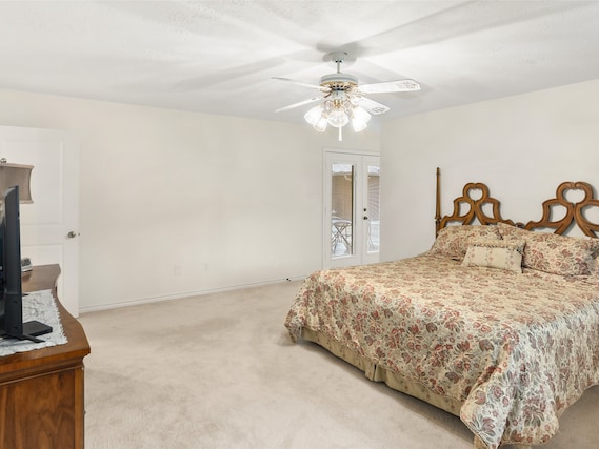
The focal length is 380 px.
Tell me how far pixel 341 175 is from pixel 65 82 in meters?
3.86

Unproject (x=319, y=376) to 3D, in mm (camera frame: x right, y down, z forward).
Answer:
(145, 1091, 2739)

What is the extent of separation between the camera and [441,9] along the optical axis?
6.83 feet

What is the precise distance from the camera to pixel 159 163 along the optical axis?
4.57 m

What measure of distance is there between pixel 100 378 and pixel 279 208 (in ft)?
10.7

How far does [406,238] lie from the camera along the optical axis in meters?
5.04

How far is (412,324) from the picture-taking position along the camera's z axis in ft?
7.65

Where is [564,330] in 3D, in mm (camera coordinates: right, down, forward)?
(1478, 592, 2092)

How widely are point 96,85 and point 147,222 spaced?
1.57m

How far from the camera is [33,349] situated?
1.19 metres

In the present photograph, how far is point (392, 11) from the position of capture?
2095mm

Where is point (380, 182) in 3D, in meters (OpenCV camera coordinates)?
(1.15, -0.59, 5.38)

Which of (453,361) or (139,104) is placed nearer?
(453,361)

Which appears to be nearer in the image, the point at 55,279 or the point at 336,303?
the point at 55,279

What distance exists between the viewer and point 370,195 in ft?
21.3

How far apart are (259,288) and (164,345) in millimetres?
2041

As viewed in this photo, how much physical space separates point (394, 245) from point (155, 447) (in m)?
3.93

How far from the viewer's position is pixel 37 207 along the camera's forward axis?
12.4ft

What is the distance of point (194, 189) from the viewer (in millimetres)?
4814

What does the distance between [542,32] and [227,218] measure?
3.84 metres

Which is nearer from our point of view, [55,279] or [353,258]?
[55,279]

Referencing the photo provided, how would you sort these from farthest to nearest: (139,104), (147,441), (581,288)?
(139,104) > (581,288) > (147,441)

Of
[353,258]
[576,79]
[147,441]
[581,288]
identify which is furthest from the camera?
[353,258]
